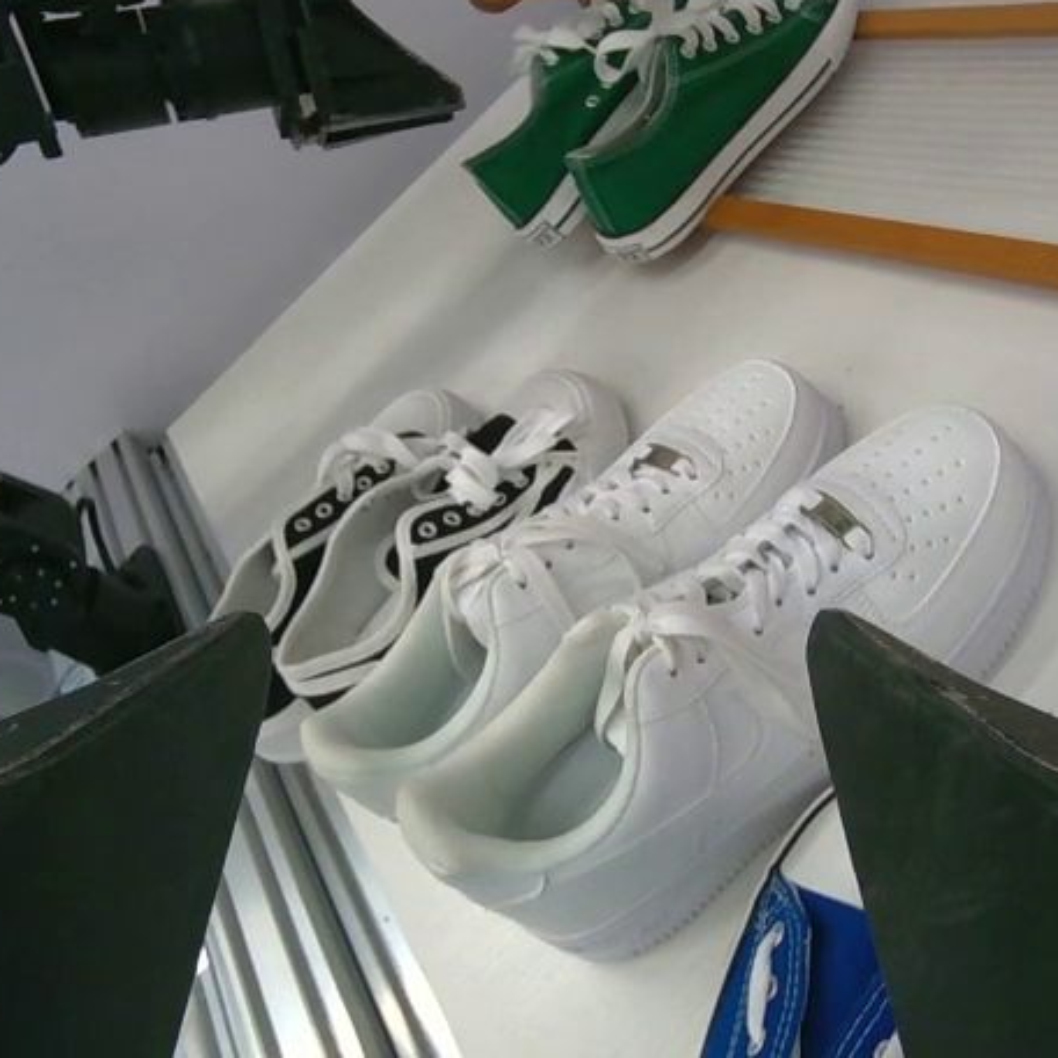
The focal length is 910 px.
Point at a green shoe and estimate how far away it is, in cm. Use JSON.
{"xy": [727, 66], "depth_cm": 53.7}
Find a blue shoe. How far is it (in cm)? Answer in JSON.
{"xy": [803, 994], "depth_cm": 28.4}
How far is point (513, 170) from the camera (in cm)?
57.4
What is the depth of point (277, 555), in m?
0.51
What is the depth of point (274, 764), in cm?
54.1
